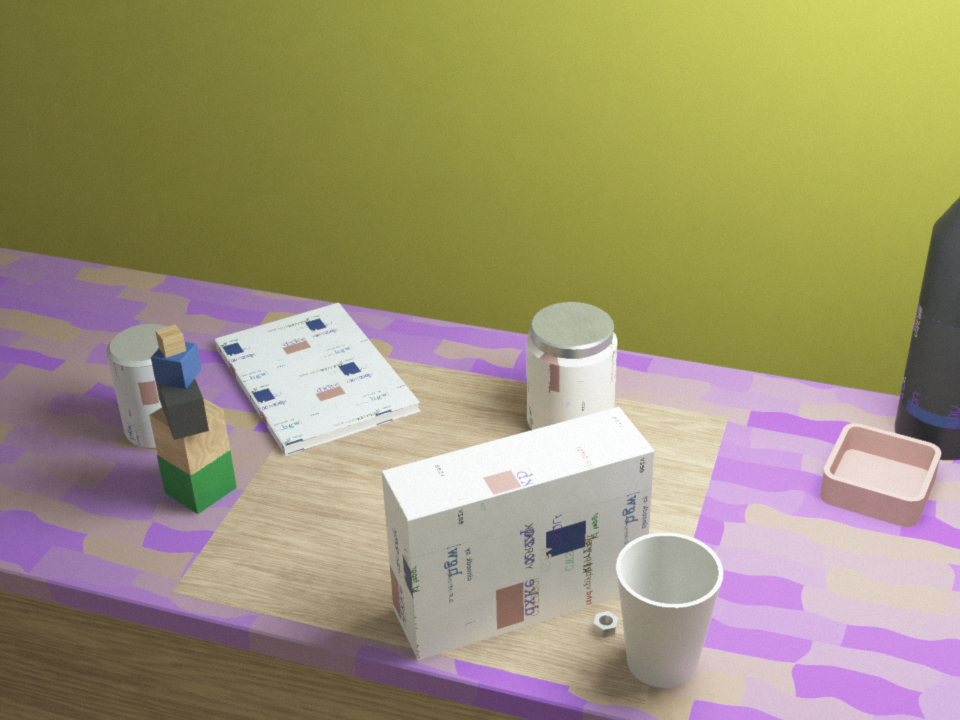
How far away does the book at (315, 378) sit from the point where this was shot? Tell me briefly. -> It's roughly 1.45 meters from the lens.
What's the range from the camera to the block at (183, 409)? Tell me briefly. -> It's 1.22 meters away.
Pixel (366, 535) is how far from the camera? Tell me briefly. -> I'd estimate 1.26 meters.
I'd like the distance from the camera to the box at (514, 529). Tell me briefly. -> It's about 1.09 meters away.
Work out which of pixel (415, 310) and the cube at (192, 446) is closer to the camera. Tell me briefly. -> The cube at (192, 446) is nearer.
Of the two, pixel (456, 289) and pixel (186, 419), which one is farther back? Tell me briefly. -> Pixel (456, 289), it's more distant.
